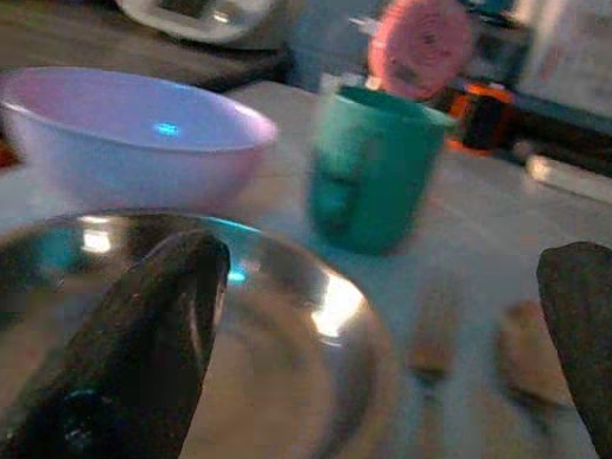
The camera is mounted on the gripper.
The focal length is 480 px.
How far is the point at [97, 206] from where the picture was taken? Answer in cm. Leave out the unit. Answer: 25.3
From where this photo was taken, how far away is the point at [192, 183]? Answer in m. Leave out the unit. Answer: 0.240
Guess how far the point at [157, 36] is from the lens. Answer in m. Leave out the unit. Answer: 0.836
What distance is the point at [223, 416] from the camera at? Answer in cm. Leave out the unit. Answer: 17.4
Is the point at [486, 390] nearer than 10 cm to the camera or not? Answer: No
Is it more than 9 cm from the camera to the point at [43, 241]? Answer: Yes
